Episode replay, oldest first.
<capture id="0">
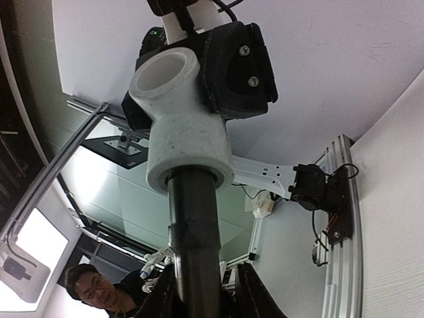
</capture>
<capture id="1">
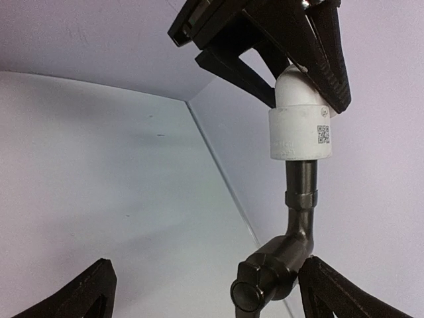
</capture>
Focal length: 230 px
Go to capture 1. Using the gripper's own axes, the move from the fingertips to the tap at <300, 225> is 46 millimetres right, 9 millimetres up and 20 millimetres forward.
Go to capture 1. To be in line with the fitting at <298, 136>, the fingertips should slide 43 millimetres right.
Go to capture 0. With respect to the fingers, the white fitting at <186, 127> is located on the left.
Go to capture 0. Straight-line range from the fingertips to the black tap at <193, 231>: 35 millimetres.
